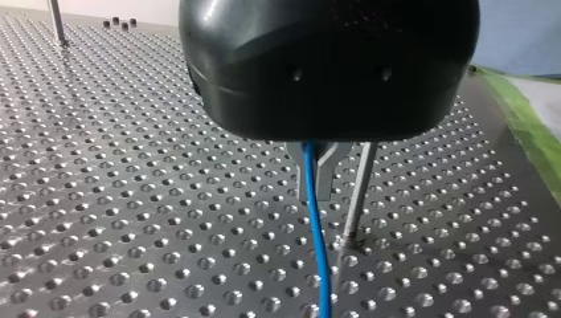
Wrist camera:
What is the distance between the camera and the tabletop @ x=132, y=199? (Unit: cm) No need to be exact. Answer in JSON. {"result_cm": 27}
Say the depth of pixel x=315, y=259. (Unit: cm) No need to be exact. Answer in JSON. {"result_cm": 24}
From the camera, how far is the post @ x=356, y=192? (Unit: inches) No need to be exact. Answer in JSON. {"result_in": 9}
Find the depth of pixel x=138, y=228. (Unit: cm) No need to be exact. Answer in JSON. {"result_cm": 24}
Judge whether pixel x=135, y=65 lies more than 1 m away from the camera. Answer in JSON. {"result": false}
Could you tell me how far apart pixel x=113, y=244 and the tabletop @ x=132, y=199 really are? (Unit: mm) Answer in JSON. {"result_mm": 43}
